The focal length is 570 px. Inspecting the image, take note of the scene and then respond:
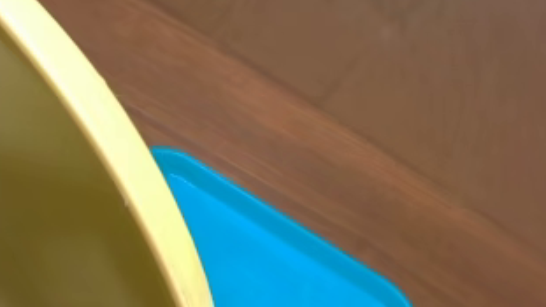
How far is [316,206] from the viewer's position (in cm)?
55.7

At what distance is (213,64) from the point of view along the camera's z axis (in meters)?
0.61

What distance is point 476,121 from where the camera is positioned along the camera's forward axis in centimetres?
64.8

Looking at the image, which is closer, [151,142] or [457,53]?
[151,142]

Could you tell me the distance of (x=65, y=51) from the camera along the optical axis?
0.08 meters

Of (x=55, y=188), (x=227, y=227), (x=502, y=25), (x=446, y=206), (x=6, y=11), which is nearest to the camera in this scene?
(x=6, y=11)

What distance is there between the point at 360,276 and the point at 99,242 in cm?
44.0

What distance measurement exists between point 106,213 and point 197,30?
558 millimetres

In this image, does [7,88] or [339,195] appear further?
[339,195]

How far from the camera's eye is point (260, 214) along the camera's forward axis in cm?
49.1

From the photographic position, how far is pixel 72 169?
0.09m

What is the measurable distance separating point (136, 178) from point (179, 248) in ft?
0.04

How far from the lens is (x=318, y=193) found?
1.871ft

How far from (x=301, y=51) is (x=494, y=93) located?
20.7 centimetres

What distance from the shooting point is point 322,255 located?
0.51m

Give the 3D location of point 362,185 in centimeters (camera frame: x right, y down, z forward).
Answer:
(9.4, 3.5, 62.3)

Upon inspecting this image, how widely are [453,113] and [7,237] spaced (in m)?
0.60

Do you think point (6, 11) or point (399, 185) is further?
point (399, 185)

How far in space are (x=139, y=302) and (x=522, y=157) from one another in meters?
0.64

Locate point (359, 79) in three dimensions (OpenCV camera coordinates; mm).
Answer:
(92, -80, 640)

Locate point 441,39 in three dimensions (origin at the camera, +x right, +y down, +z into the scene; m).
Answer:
(0.167, -0.114, 0.596)

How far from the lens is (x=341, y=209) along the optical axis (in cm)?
57.6

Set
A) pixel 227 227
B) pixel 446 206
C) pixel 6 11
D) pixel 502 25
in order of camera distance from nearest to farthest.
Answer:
pixel 6 11 → pixel 227 227 → pixel 502 25 → pixel 446 206
